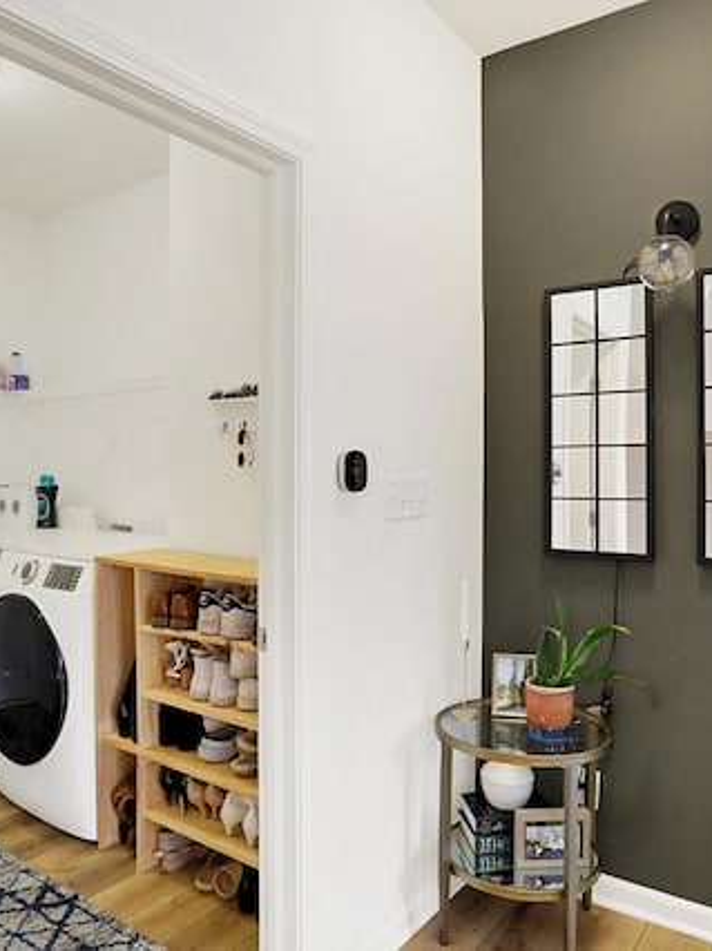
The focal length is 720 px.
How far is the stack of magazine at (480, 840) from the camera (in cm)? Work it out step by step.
Endpoints: (478, 792), (478, 877)
Actual size ≈ 23.0 cm
Size in pixels = 877 - 792 = 85 px
Distance from the camera = focal length × actual size / size in pixels = 720 × 23.0 / 85 = 194.8 cm
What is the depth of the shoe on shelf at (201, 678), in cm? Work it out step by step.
Endpoints: (204, 648), (199, 700)
Actual size ≈ 16.1 cm
Size in pixels = √((204 - 199)² + (700 - 648)²) = 52 px
Distance from the camera = focal length × actual size / size in pixels = 720 × 16.1 / 52 = 222.9 cm
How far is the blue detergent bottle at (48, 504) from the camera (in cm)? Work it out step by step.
Endpoints: (46, 473), (46, 529)
Actual size ≈ 26.7 cm
Size in pixels = 529 - 473 = 56 px
Distance from the camera = focal length × actual size / size in pixels = 720 × 26.7 / 56 = 343.3 cm
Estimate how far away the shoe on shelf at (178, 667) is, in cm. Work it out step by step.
Endpoints: (179, 639), (178, 689)
Actual size ≈ 16.0 cm
Size in pixels = √((179 - 178)² + (689 - 639)²) = 50 px
Distance from the camera = focal length × actual size / size in pixels = 720 × 16.0 / 50 = 230.4 cm
